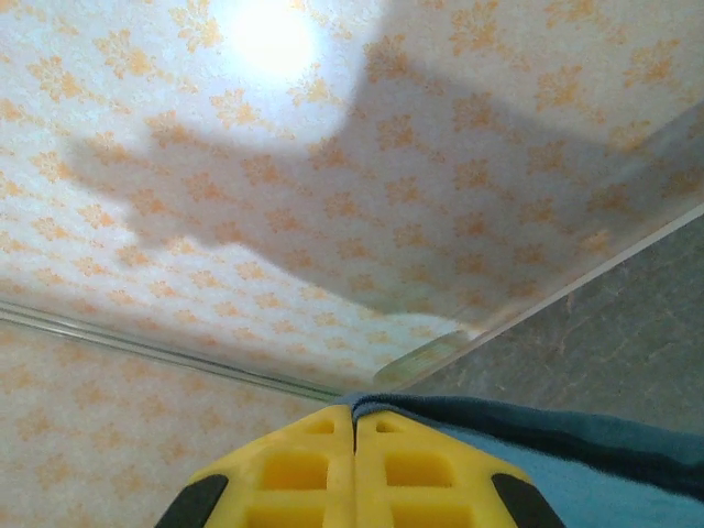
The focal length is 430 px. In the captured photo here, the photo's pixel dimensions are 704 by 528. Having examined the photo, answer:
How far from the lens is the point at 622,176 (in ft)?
1.857

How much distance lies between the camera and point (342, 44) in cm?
44.7

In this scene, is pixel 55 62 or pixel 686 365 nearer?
pixel 55 62

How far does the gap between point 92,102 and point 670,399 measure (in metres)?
0.790

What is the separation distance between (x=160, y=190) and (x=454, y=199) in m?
0.419

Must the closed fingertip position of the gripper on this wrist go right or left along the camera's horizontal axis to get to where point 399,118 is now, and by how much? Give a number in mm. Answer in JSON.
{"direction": "right", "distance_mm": 51}

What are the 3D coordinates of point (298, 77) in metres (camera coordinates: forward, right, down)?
(0.477, -0.065, -0.204)

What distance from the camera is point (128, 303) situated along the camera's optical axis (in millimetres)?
829

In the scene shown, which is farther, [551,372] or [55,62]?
[551,372]

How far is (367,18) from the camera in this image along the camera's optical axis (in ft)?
1.402

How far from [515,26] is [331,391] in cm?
90.6

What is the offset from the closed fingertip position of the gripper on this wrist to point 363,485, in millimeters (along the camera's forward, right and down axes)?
(-33, 1, -3)

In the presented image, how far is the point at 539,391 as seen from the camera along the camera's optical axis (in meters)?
0.697

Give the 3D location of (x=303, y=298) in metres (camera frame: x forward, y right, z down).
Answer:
(0.804, -0.100, 0.071)

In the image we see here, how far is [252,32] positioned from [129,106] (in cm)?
18.4

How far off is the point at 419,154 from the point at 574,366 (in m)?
0.407

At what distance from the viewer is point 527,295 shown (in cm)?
76.9

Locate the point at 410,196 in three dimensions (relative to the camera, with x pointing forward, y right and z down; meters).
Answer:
(0.606, 0.076, -0.090)

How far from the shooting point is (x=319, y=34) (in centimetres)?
44.1

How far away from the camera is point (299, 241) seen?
0.685 m

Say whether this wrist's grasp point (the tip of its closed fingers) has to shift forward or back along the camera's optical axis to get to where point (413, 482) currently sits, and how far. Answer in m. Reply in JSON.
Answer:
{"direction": "back", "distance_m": 0.021}

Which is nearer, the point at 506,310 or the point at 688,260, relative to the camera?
the point at 688,260

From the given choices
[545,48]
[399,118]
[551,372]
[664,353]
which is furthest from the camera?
[551,372]

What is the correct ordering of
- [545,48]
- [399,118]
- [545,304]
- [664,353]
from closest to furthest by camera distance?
[545,48] < [399,118] < [664,353] < [545,304]

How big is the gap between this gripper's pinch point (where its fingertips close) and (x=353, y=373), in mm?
978

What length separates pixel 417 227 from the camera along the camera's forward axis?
25.69 inches

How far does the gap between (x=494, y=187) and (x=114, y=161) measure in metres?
0.514
